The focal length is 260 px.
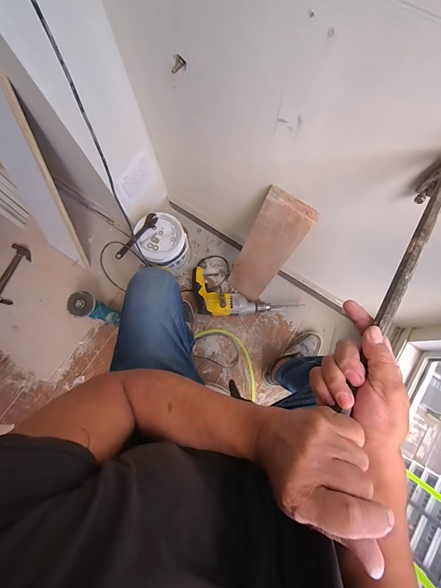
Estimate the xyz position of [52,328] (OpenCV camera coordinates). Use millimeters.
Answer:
(-657, 134, 1013)

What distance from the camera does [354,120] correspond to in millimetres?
395

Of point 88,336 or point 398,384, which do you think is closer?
point 398,384

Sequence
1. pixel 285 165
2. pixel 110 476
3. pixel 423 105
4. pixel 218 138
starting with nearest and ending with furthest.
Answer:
pixel 110 476
pixel 423 105
pixel 285 165
pixel 218 138

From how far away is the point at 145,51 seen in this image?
20.61 inches

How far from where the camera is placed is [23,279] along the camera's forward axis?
1.045m

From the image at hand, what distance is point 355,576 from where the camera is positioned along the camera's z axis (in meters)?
0.265

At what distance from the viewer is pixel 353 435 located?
0.236 meters

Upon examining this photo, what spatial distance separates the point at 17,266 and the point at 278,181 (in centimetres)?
105.1

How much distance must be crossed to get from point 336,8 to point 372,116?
0.136 metres

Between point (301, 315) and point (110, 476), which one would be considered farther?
point (301, 315)

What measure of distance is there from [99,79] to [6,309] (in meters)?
0.913

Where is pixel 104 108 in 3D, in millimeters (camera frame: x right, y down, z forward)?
(-269, -431, 602)

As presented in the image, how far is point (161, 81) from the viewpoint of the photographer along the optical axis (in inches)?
22.31

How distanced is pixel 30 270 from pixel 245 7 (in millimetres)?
1098

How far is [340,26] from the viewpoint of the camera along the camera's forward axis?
0.320 m

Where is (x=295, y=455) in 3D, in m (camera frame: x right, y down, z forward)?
(0.065, 0.139, 0.223)

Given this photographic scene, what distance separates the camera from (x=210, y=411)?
30.7 cm

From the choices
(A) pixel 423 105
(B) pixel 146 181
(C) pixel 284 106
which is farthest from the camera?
(B) pixel 146 181

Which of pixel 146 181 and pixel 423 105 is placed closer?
pixel 423 105

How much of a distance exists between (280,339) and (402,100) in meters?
0.787

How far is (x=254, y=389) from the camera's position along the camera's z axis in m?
0.965

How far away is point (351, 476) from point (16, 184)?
1.270 m
